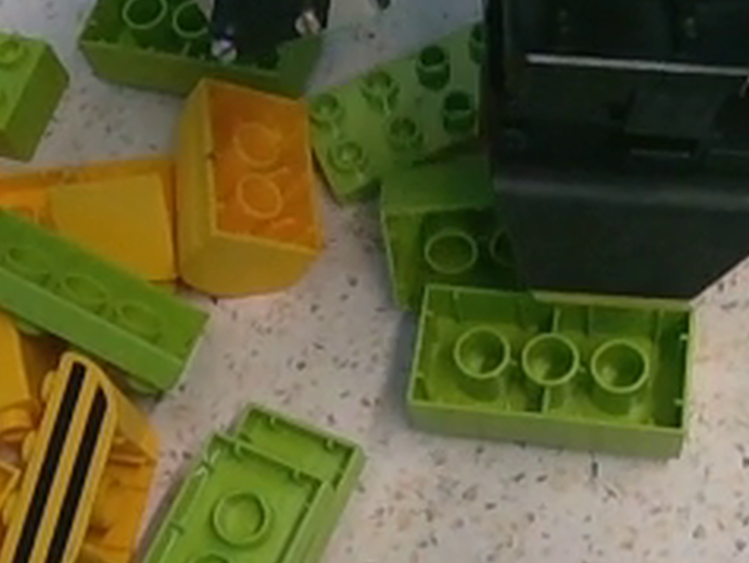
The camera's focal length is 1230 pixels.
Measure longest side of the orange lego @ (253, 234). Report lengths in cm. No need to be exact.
6 centimeters

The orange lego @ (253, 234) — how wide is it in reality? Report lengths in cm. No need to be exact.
4 centimeters

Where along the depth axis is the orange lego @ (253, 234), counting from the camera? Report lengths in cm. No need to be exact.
31 centimeters

